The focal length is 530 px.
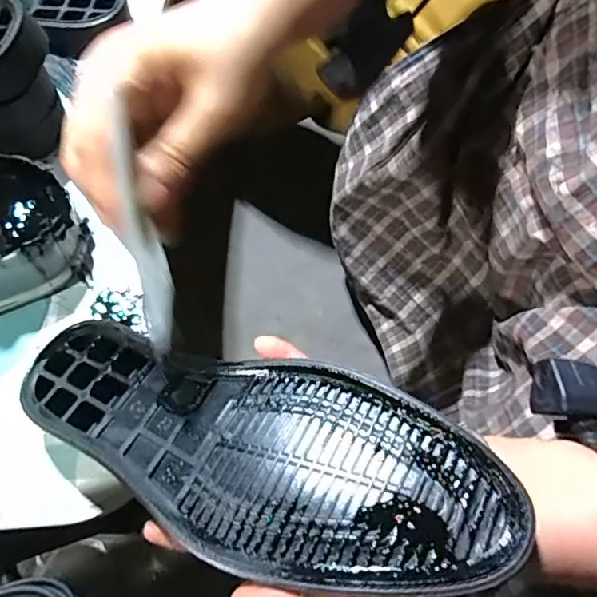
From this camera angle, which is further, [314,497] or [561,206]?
[561,206]

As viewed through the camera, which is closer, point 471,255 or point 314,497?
point 314,497

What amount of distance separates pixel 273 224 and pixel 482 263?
332mm

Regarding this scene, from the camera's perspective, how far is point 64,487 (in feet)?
1.130

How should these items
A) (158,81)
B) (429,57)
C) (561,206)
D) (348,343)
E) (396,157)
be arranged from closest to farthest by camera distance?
(158,81)
(561,206)
(429,57)
(396,157)
(348,343)

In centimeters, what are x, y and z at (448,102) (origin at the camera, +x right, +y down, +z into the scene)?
(13.0, -17.0, 45.8)

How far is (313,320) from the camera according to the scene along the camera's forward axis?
2.523 ft

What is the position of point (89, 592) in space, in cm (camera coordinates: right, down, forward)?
(-19.5, 27.4, 50.6)

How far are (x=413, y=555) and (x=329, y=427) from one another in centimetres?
6.5

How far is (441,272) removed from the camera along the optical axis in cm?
62.4

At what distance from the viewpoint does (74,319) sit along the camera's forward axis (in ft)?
1.255

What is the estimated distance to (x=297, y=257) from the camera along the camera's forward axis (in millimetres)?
798

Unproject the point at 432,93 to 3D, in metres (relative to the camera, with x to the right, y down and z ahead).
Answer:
(0.118, -0.180, 0.464)

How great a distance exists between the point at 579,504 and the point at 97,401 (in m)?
0.260

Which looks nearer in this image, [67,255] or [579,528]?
[579,528]

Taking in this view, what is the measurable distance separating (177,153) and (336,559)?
18.6 cm

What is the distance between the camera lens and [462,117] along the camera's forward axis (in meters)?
0.452

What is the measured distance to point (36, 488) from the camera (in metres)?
0.343

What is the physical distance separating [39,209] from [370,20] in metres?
0.254

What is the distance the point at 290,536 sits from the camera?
239 millimetres

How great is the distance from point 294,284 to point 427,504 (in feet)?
1.844

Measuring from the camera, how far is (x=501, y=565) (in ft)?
0.714

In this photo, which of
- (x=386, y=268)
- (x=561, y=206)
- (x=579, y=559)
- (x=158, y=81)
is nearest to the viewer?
(x=158, y=81)
